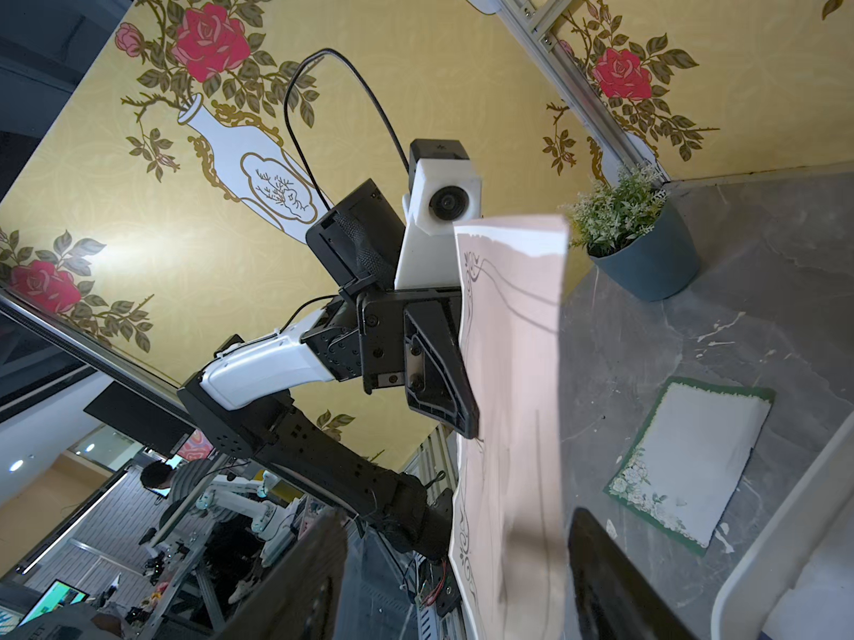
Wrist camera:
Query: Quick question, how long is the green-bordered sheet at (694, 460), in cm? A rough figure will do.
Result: 17 cm
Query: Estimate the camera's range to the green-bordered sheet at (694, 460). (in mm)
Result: 386 mm
